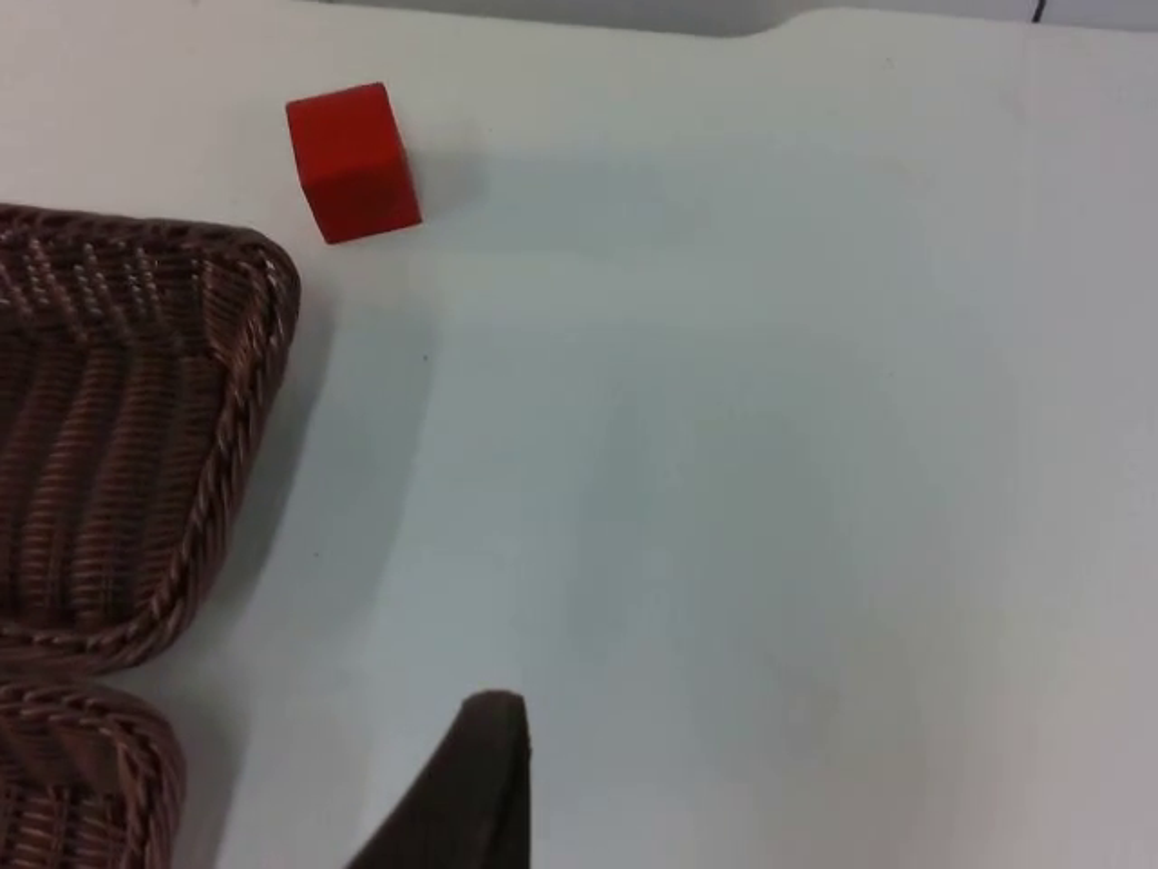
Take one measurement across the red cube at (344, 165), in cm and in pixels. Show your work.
Real size ≈ 5.0 cm
Opposite edges: (298, 177), (404, 151)
Size in the image = √((404 − 298)² + (177 − 151)²) = 109 px
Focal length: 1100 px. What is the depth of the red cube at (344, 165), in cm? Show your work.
Distance from the camera = focal length × real size ÷ size in the image = 1100 × 5.0 ÷ 109 = 50.5 cm
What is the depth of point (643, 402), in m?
0.501
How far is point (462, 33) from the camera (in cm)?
61.1
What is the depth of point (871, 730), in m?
0.430
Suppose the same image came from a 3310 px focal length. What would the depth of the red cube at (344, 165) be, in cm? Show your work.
Distance from the camera = focal length × real size ÷ size in the image = 3310 × 5.0 ÷ 109 = 151.8 cm
